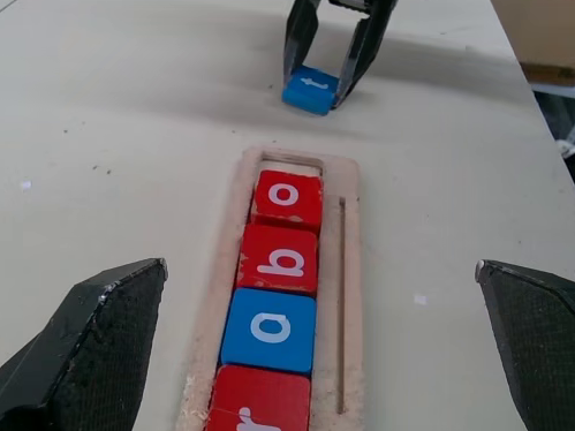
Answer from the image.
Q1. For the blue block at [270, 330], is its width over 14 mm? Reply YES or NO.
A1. YES.

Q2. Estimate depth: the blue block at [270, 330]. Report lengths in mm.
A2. 162 mm.

